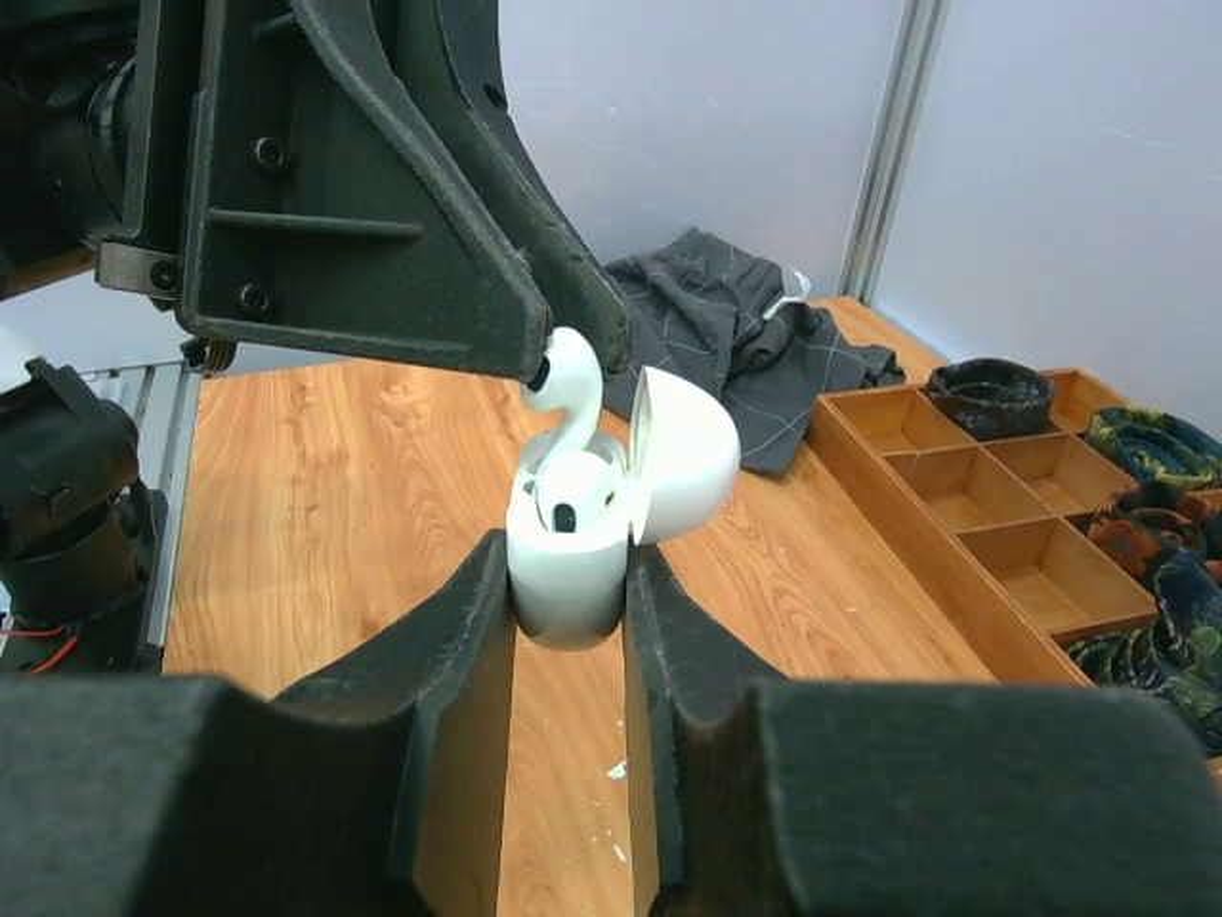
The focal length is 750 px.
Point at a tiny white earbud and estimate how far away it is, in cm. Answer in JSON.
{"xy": [575, 488], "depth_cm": 12.3}
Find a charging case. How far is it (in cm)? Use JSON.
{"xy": [676, 469], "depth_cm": 11.6}
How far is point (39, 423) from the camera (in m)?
0.364
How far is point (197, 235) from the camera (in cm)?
14.4
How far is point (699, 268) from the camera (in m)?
0.730
